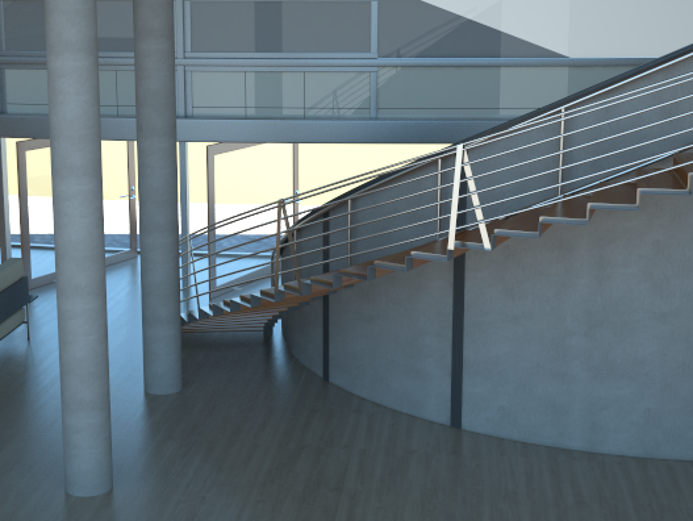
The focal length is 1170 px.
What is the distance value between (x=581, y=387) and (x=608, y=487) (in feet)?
3.06

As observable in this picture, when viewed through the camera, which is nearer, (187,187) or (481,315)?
(481,315)

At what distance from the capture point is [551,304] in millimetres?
10007

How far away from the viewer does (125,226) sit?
1678 centimetres

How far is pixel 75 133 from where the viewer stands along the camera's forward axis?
28.0 ft

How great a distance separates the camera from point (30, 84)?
49.4ft

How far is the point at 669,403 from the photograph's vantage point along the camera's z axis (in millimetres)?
9930

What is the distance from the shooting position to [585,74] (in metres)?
14.7

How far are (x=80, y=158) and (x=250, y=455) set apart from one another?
3.04 meters

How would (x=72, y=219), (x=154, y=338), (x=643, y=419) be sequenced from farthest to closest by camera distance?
(x=154, y=338), (x=643, y=419), (x=72, y=219)

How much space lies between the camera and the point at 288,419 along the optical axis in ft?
35.6

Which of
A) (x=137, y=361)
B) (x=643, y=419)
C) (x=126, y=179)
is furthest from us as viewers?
(x=126, y=179)

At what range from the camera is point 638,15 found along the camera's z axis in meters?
14.6

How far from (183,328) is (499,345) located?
13.0ft

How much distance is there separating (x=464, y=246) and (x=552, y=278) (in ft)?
4.56

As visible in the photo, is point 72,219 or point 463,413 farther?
point 463,413

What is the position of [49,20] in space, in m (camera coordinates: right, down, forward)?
(-2.18, -1.76, 8.39)

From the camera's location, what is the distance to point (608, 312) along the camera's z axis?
986cm

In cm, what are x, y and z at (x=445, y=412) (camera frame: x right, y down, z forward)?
(89, 138, 1073)

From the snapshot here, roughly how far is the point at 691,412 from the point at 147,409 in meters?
4.89

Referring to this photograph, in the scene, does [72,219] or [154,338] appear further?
[154,338]

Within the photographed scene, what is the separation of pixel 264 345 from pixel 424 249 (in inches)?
165

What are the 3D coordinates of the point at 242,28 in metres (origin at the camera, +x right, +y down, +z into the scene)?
(-1.31, -2.93, 14.55)
